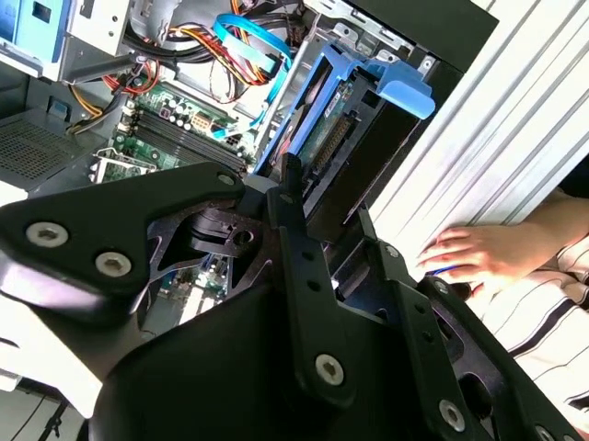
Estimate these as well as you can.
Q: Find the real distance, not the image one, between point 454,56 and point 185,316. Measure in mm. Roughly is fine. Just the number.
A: 419
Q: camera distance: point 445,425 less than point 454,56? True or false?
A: True.
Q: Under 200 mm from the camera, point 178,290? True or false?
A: False.
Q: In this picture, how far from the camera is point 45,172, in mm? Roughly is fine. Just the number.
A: 339
